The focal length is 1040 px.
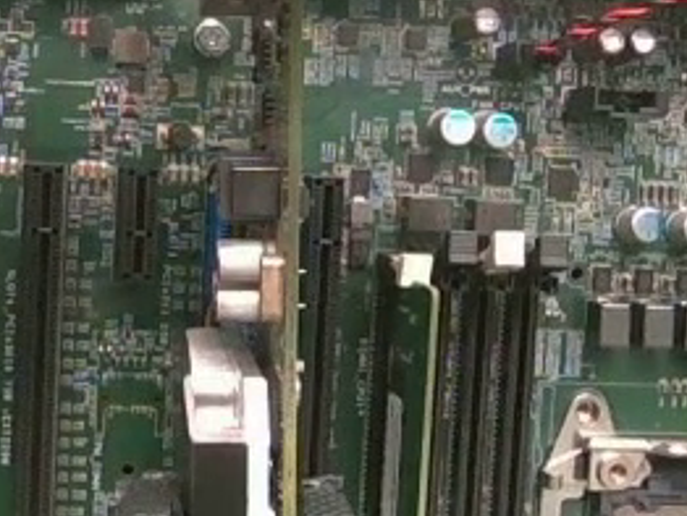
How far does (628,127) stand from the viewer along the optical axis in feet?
0.831

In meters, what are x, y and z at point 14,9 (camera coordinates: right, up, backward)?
(-0.072, 0.055, -0.217)

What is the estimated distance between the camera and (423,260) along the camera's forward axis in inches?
8.91

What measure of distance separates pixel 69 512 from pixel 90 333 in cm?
4.1

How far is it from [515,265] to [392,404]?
4.1 centimetres

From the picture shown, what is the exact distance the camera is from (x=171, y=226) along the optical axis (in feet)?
0.755

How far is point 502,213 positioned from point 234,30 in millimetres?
74

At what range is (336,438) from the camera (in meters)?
0.244

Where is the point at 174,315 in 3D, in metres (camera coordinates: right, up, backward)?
(-0.038, -0.013, -0.232)

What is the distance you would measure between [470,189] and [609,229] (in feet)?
0.114

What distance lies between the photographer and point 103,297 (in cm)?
22.8

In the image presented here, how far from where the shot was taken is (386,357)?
24.2 centimetres

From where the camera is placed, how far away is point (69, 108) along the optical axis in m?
0.222

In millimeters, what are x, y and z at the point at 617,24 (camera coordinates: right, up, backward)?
(60, 52, -242)

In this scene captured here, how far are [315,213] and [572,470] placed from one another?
0.284 feet

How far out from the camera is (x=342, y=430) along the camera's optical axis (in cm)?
24.4

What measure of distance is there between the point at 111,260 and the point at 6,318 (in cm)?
2.7

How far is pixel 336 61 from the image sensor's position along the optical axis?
0.236 meters
